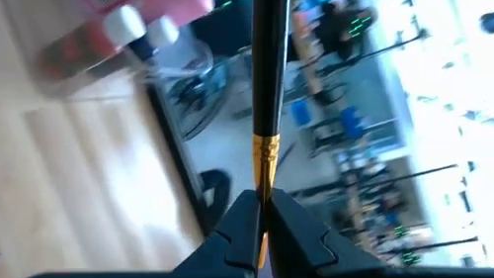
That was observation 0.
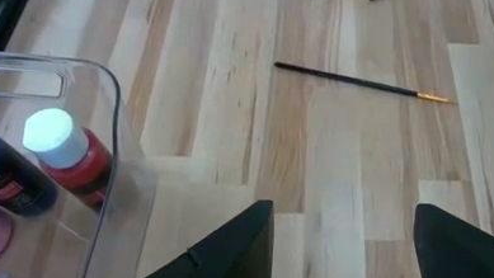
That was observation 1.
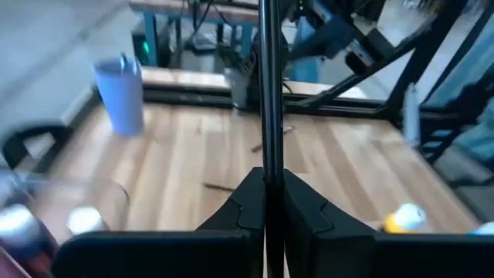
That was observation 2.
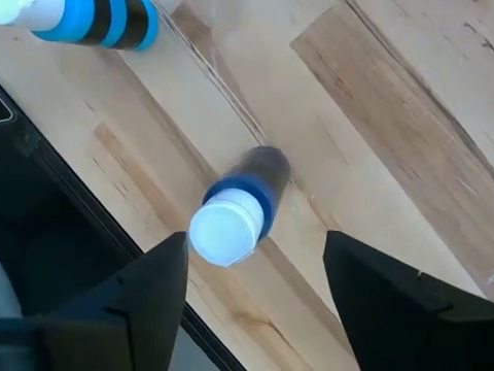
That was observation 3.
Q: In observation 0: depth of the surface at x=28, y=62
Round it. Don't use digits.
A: Twenty-eight centimetres.
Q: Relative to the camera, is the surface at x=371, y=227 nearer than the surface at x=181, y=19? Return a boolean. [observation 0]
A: False
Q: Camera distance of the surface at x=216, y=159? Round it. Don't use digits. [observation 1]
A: Thirty-three centimetres.
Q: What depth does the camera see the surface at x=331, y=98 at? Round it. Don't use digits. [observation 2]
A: Sixty-one centimetres.
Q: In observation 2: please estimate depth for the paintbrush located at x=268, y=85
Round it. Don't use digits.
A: Eight centimetres.
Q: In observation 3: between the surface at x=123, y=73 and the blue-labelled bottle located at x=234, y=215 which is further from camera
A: The surface at x=123, y=73.
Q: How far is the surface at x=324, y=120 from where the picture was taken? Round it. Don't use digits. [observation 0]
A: Three hundred seventy-nine centimetres.
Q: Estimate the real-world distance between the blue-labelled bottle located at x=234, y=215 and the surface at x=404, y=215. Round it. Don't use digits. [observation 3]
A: Thirteen centimetres.
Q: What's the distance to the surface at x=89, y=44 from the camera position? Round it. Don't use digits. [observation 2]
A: Two hundred eighty-seven centimetres.
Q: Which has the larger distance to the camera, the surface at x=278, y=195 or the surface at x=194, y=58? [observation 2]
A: The surface at x=194, y=58.
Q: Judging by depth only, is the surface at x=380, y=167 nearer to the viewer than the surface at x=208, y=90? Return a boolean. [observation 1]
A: True
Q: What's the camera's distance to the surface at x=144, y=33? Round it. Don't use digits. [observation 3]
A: Twenty centimetres.
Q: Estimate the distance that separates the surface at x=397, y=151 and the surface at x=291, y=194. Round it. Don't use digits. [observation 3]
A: Seven centimetres.
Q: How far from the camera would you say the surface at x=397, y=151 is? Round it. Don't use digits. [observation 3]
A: Twenty centimetres.
